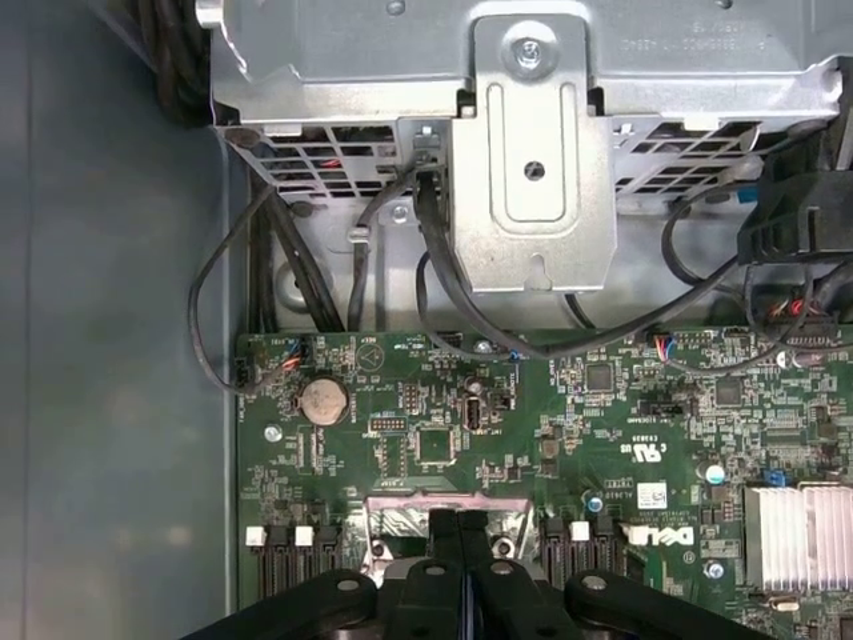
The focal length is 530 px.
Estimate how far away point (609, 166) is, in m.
0.16
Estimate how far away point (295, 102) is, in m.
0.16
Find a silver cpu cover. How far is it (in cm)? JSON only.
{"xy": [797, 527], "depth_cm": 22.4}
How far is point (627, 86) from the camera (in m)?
0.16
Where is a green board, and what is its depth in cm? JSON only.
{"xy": [535, 439], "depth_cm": 23.6}
